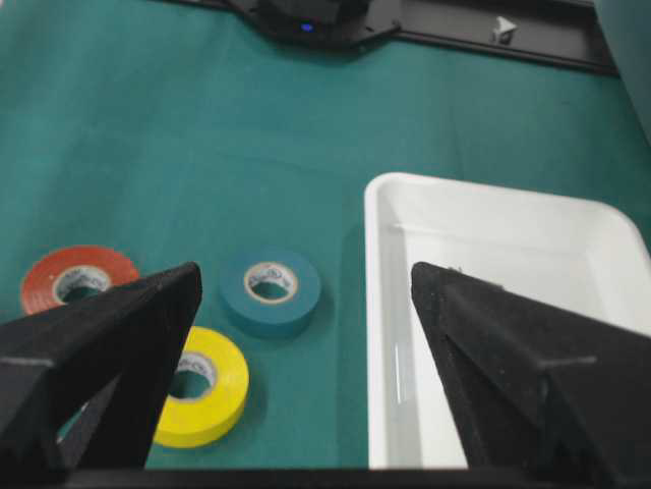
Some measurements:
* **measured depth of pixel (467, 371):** 12.8 centimeters.
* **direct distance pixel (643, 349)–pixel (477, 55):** 72.4 centimeters.
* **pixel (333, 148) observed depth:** 59.3 centimeters.
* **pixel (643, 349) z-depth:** 9.0 centimeters.
